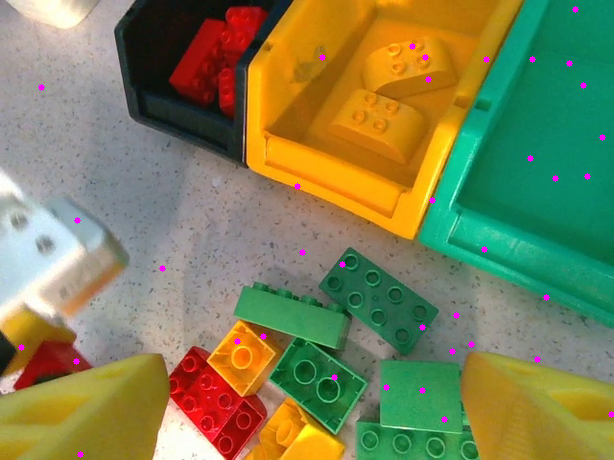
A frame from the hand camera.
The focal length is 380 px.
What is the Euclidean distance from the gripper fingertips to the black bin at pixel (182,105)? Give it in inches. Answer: Around 9.2in.
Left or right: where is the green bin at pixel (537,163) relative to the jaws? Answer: Right.
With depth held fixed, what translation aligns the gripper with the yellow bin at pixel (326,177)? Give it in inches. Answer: 0.3in right / 0.1in up.
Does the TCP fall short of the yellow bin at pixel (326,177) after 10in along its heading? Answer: Nope.
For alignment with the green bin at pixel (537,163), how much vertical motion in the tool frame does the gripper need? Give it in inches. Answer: 0.3in up.
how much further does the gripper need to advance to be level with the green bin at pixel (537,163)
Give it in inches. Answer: Around 6.4in.
